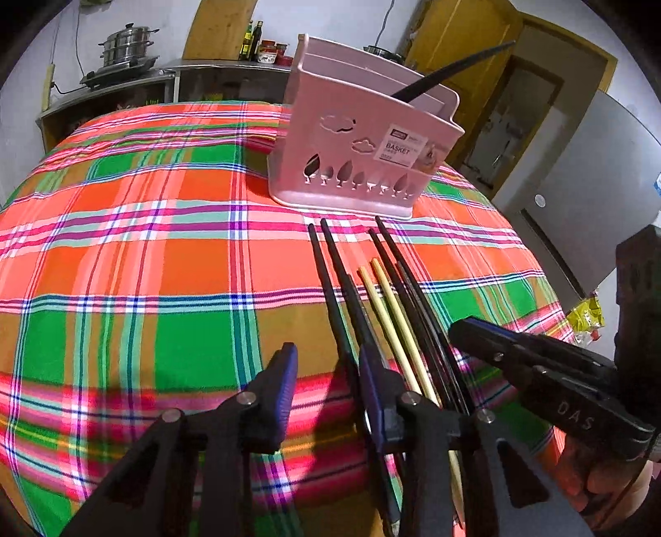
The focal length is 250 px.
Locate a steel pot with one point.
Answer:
(126, 41)

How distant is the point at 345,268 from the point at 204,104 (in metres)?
0.435

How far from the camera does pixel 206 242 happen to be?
15.0 cm

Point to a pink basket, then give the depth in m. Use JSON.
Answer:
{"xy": [360, 140], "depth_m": 0.166}

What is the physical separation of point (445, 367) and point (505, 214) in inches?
120.16

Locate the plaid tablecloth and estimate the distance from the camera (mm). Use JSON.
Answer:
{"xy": [124, 248], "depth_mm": 126}

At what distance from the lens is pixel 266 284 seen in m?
0.148

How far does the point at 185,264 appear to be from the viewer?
13.7 centimetres

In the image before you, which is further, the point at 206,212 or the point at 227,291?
the point at 206,212

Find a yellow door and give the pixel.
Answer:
(454, 33)

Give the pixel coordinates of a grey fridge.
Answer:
(599, 173)

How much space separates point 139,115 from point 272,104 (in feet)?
0.837

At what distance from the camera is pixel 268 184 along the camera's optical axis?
0.208 meters

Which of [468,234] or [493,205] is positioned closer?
[468,234]

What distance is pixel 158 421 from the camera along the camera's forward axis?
0.199 feet

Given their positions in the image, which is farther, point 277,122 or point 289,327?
point 277,122

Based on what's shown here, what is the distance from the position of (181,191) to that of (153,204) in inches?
1.01

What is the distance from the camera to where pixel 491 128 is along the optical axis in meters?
2.444

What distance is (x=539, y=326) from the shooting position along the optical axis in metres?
0.207

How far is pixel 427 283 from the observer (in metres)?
0.191

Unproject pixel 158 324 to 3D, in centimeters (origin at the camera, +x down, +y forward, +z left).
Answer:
(2.2, 11.2, 8.9)

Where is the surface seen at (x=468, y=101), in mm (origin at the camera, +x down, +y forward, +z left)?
(-1284, 1230, -997)
